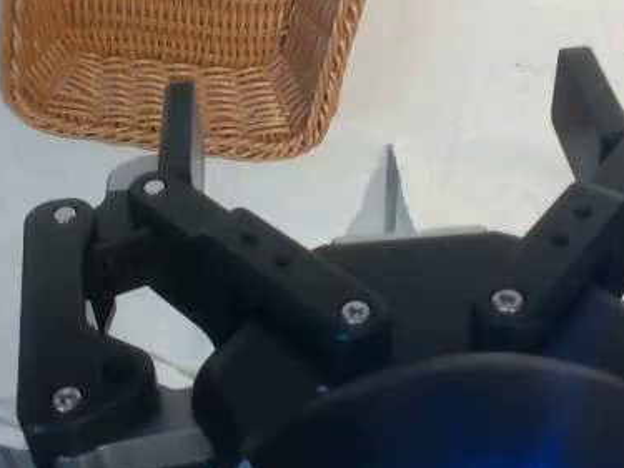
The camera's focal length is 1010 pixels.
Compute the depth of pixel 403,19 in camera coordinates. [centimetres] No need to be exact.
Approximately 62 centimetres
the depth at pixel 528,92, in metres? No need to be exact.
Approximately 0.67 metres
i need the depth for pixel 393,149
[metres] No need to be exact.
Approximately 0.70 metres
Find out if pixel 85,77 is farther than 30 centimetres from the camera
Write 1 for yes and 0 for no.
1
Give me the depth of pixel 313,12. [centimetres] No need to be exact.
Approximately 57 centimetres
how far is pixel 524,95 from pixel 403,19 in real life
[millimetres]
Approximately 104 millimetres
